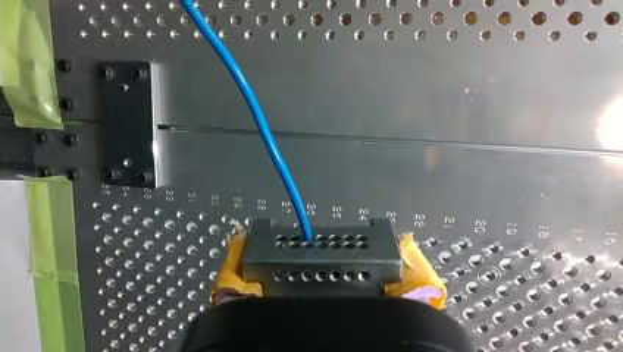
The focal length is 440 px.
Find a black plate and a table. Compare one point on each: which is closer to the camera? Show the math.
Black plate: pixel (125, 125), depth ≈ 35.5 cm
Table: pixel (469, 182), depth ≈ 30.1 cm
Compare the depths: 30.1 < 35.5
Closer: table
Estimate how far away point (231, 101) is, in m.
0.333
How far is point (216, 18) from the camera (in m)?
0.323
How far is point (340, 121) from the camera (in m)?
0.315
